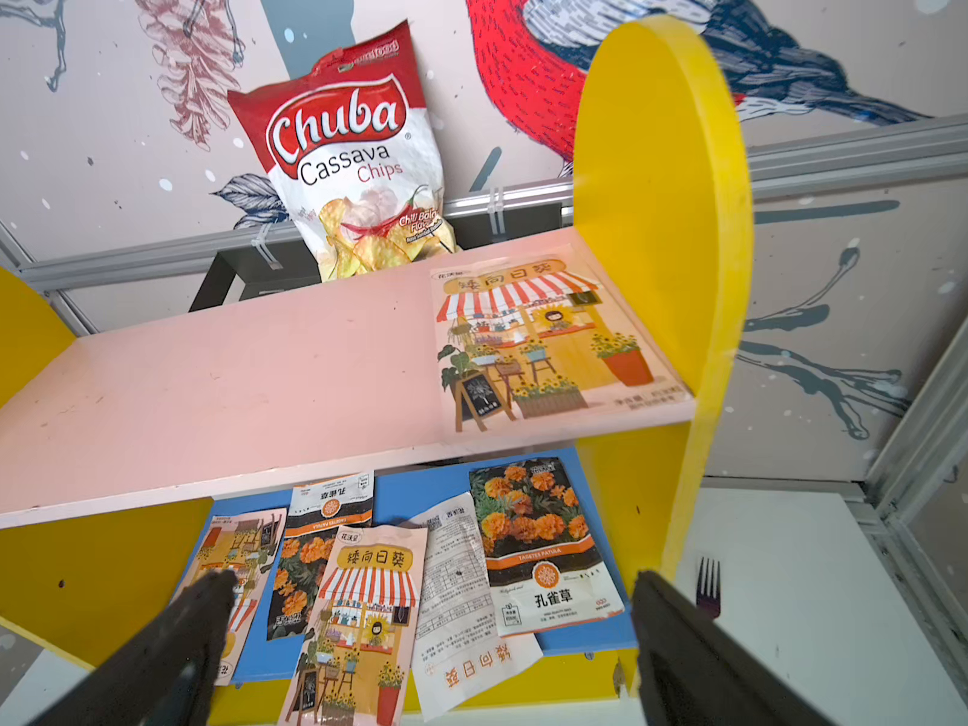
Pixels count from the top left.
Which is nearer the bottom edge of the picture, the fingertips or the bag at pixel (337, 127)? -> The fingertips are nearer the bottom of the picture than the bag at pixel (337, 127).
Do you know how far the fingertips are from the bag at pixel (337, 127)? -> My estimate: 37.7 centimetres.
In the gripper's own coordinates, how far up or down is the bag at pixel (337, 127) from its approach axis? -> Shift 9.8 centimetres up.
